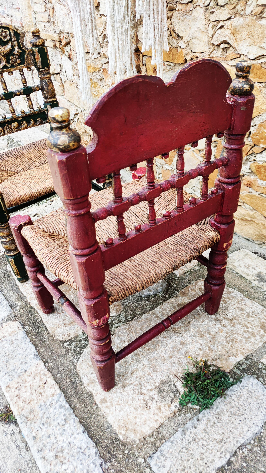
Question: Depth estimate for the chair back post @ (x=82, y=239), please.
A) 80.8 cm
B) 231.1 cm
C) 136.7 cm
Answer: A

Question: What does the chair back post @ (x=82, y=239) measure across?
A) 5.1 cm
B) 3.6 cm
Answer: A

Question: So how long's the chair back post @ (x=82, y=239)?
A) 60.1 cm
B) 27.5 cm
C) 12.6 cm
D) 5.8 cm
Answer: A

